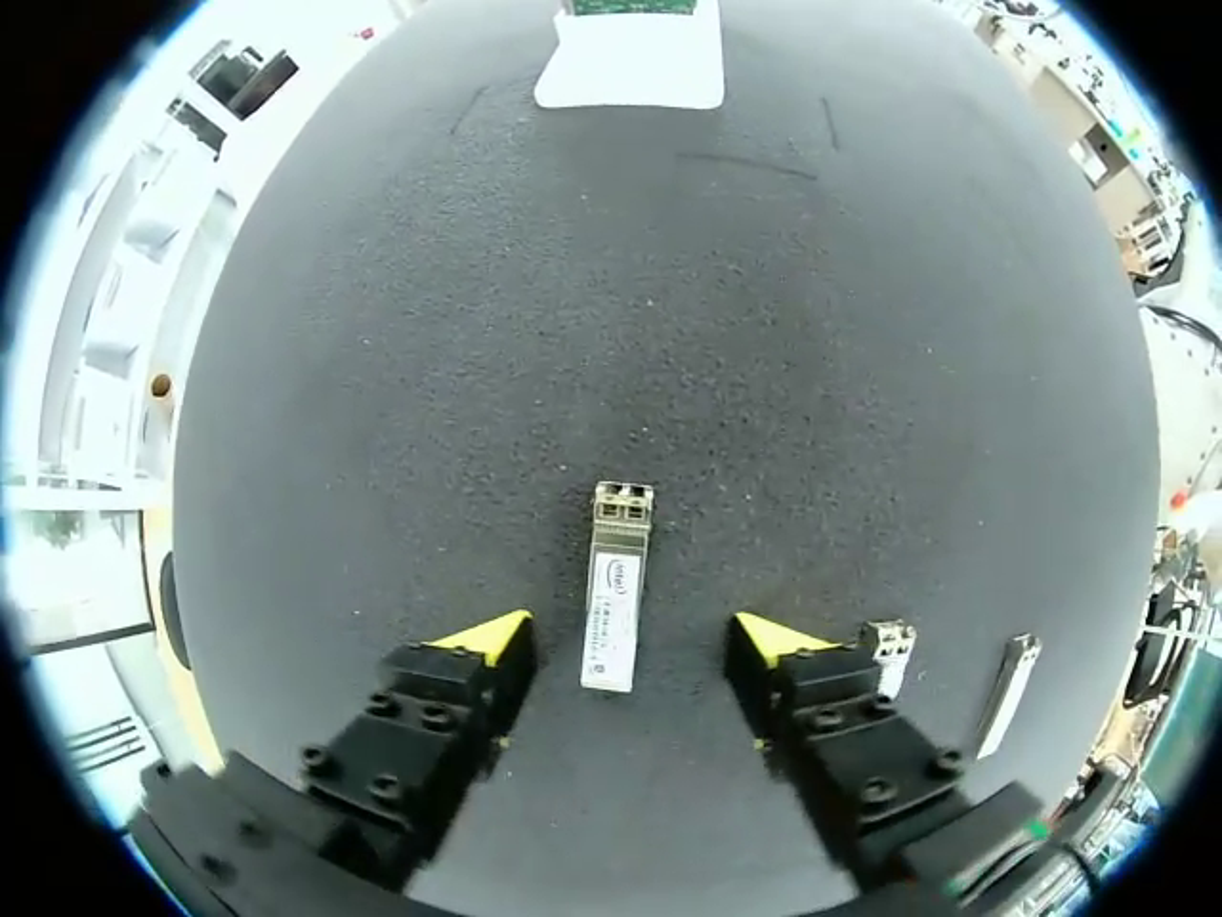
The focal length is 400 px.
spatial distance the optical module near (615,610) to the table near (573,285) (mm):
94
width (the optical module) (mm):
14
